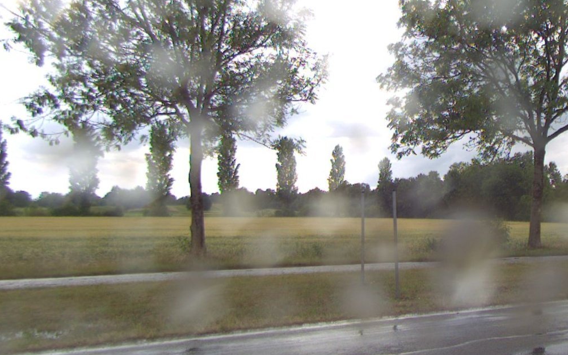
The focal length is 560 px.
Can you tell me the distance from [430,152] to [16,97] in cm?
1527

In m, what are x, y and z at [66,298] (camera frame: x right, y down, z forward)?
(-3.59, 1.96, 10.14)

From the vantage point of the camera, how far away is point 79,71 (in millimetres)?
15038

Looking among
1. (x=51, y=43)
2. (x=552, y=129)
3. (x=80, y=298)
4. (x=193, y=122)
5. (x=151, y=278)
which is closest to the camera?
(x=80, y=298)

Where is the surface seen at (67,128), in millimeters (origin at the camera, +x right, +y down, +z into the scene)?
(-5535, -1217, 15946)

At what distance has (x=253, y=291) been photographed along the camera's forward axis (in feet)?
34.5

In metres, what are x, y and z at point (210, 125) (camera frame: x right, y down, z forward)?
(-1.97, -1.39, 16.16)

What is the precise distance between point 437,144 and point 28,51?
1541cm

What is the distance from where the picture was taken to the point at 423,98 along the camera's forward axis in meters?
17.4

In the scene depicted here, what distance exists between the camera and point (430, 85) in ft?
58.1

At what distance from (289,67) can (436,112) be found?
5.88 metres

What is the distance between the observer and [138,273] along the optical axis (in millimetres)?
14161

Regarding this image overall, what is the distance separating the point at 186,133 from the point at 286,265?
16.3 feet

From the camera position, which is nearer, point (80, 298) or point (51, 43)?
point (80, 298)

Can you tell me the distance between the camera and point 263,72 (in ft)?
48.4

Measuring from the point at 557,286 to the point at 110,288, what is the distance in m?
8.49

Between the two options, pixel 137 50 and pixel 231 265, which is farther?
pixel 231 265

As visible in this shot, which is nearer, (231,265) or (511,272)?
(511,272)

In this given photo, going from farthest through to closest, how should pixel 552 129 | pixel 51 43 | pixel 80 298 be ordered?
1. pixel 552 129
2. pixel 51 43
3. pixel 80 298

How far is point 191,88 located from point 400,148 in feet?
24.1

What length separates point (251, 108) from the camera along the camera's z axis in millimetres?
14289

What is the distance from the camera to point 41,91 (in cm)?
1469

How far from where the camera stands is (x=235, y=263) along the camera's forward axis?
1630 centimetres
